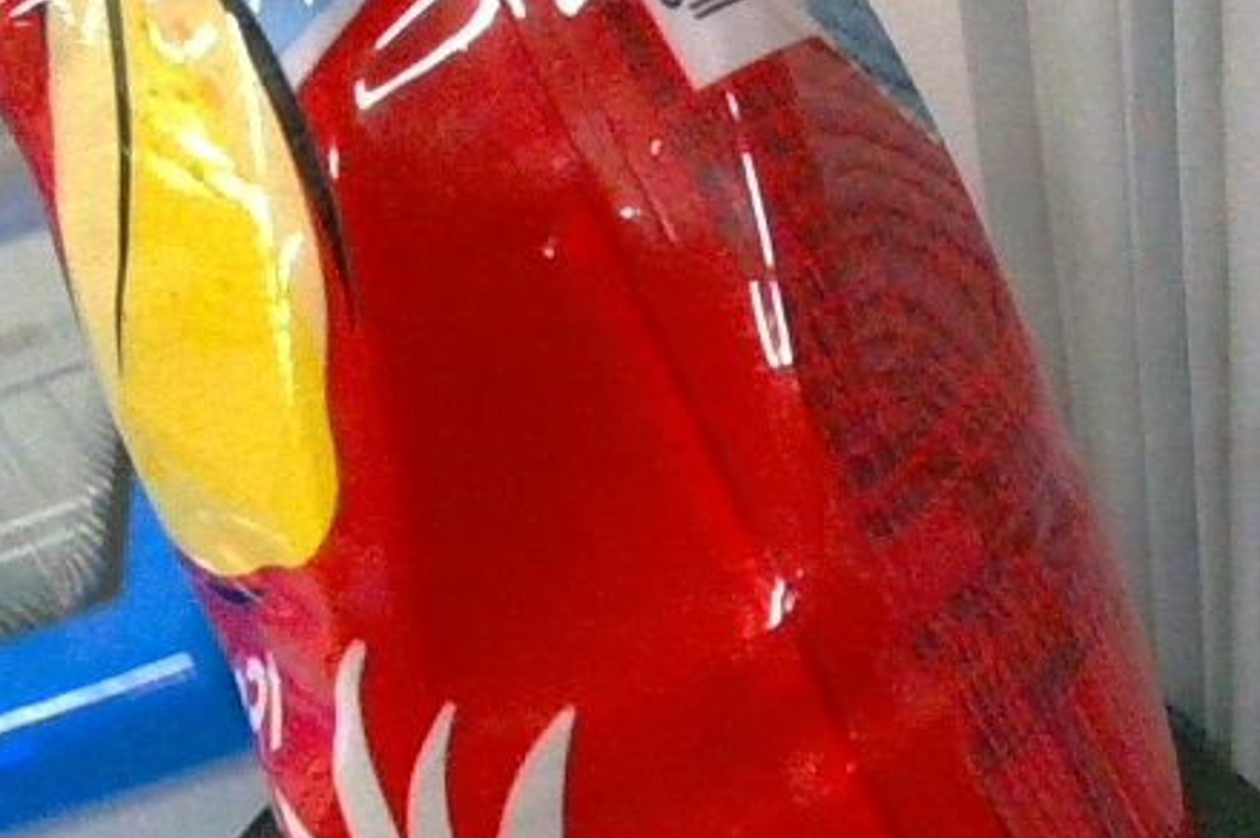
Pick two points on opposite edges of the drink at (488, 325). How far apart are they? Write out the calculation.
Actual size ~ 5.2 cm
Opposite edges: (151, 498), (923, 104)
Size in pixels = sqrt((923 - 151)**2 + (498 - 104)**2) = 867 px
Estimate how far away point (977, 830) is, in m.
0.060
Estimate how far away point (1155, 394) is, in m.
0.646
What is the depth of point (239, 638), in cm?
6.7
